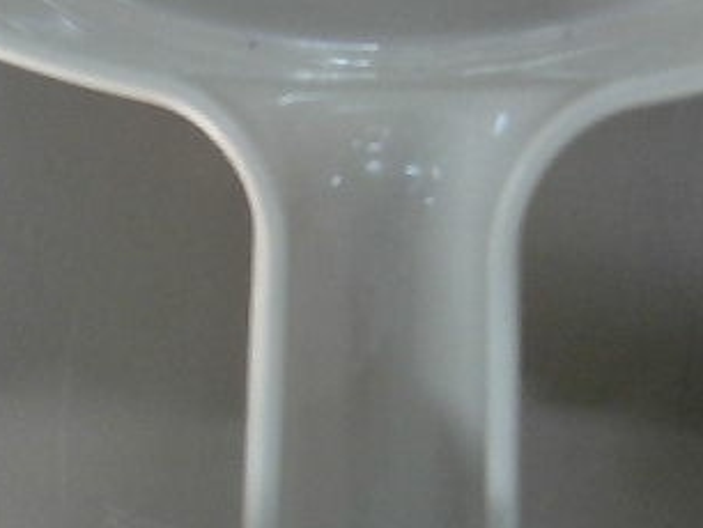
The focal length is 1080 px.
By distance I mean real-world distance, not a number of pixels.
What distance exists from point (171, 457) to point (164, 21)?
8.3 centimetres

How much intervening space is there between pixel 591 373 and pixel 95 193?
9.9cm

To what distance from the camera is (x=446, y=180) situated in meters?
0.144

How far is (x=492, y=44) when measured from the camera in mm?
186

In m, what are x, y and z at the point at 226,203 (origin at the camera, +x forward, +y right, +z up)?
(0.199, -0.023, 0.011)

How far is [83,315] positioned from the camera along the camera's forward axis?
0.203m

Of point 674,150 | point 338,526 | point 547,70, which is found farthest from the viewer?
point 674,150

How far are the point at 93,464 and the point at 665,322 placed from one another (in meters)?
0.113

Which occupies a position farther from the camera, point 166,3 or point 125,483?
point 125,483

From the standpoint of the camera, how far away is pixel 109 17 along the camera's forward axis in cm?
18.5

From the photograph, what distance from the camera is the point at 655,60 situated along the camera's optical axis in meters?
0.173

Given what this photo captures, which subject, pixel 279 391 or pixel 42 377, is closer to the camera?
pixel 279 391

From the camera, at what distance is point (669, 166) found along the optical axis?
19.7 centimetres

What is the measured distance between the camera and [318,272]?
143mm

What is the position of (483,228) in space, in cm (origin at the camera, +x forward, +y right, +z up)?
(14.1, 1.7, 0.5)

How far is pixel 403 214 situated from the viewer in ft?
0.473

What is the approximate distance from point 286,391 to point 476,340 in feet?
0.084

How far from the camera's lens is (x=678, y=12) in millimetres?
185

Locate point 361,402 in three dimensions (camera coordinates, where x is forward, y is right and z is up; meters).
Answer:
(0.141, 0.001, -0.018)

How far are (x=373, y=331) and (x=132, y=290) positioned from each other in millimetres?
74

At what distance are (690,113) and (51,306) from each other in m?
0.122

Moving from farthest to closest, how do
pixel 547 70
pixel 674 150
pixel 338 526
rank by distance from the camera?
pixel 674 150
pixel 547 70
pixel 338 526
